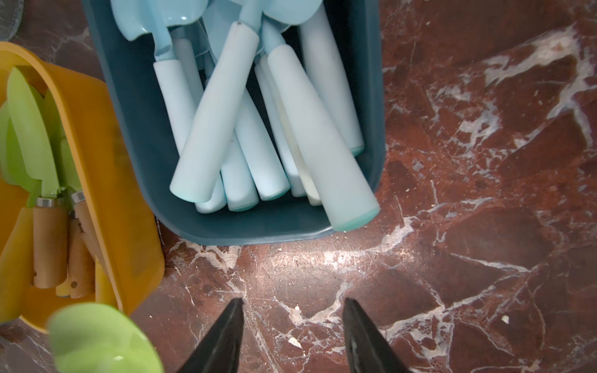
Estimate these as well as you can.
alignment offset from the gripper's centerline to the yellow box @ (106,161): 6.4 in left / 1.0 in up
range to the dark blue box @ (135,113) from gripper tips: 6.4 in
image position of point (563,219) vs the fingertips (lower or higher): higher
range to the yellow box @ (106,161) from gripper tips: 7.7 in
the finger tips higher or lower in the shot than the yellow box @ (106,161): lower
